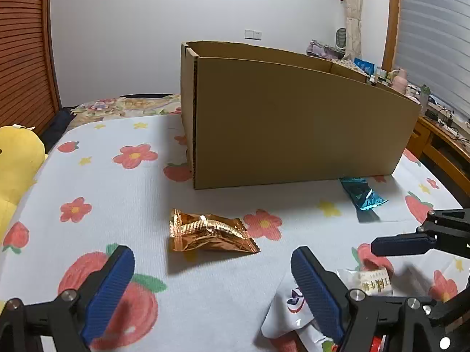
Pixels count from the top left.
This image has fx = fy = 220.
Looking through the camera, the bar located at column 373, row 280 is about 122 mm away.
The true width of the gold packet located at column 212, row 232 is 26 mm.
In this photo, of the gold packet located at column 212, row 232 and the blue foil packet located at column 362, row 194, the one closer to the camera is the gold packet.
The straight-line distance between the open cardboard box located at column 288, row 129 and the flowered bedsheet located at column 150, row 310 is 178 mm.
